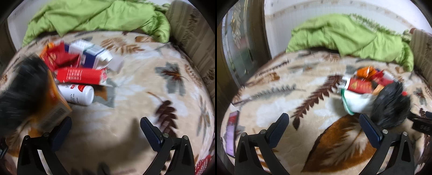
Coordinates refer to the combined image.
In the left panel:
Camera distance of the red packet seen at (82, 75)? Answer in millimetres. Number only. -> 109
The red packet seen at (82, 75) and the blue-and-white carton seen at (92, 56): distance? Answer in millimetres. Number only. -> 50
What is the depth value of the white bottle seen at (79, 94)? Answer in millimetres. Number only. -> 113
